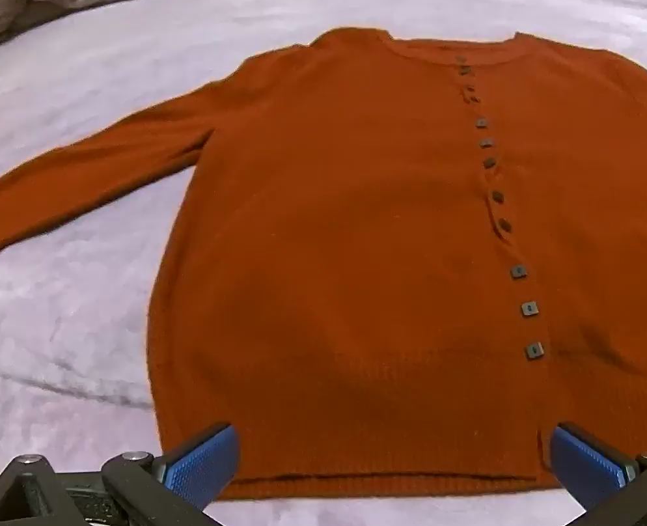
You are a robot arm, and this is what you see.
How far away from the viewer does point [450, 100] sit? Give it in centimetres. 44.7 centimetres
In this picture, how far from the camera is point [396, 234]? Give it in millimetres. 335 millimetres
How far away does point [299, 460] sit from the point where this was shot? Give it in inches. 9.8 inches
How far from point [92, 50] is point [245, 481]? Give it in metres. 0.743 metres
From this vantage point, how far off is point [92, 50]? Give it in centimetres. 69.1 centimetres
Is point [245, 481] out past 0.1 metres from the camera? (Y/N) Y
